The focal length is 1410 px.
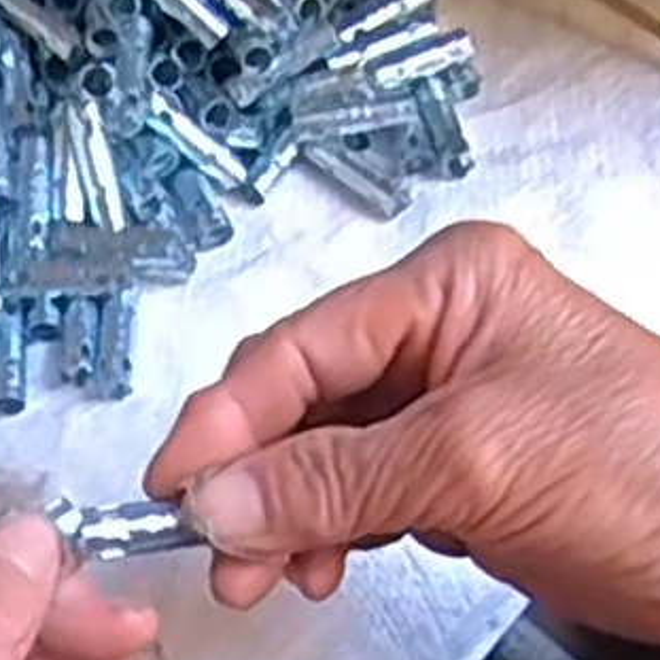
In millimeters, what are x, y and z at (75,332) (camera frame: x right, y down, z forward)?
(-76, 1, 417)

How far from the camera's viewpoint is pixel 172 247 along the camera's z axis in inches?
16.92

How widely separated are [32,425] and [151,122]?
0.101 meters

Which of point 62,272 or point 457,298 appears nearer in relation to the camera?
point 457,298

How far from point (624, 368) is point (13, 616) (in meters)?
0.125

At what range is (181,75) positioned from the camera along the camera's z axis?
1.448ft

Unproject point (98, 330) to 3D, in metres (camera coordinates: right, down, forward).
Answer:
(-0.068, 0.000, 0.413)

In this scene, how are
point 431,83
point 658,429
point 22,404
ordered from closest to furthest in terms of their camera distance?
point 658,429, point 22,404, point 431,83

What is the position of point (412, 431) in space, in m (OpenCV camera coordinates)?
(0.016, 0.020, 0.278)

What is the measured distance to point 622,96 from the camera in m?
0.461

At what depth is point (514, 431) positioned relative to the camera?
0.888 ft

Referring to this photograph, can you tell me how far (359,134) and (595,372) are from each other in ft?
0.646

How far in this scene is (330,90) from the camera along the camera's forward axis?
0.443 m

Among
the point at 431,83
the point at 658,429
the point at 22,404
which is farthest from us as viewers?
the point at 431,83

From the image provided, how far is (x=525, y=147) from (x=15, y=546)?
0.789 feet

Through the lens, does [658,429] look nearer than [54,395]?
Yes

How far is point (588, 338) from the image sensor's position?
282mm

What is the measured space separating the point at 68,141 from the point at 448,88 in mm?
126

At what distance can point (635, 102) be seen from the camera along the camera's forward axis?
18.04 inches

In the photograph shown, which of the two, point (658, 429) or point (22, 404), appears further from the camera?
point (22, 404)

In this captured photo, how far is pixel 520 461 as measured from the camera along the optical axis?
269 mm

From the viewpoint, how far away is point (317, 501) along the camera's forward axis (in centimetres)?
28.2
